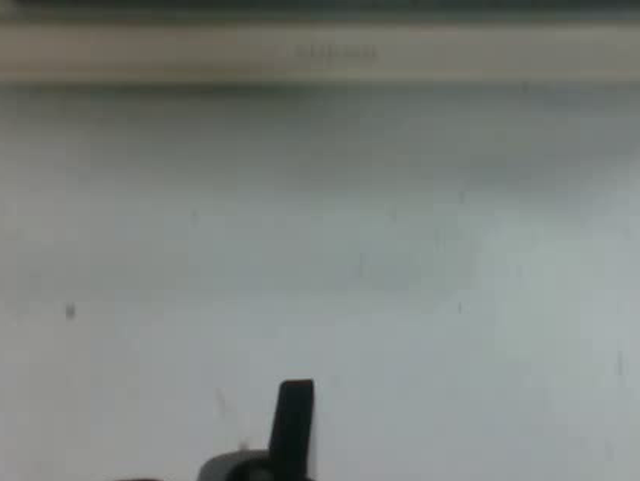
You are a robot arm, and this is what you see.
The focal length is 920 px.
Query: distance from camera to the spot at pixel (14, 97) in m?
Result: 0.536 m
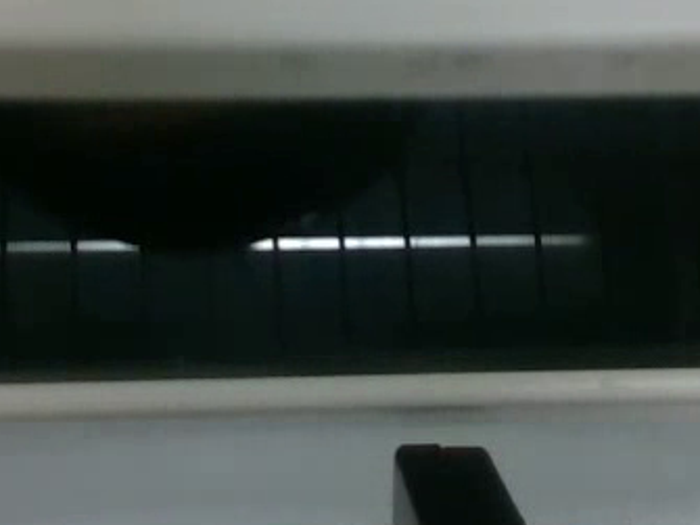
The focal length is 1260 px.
Query: distance from camera to the spot at pixel (561, 80) in m?
Result: 0.176 m
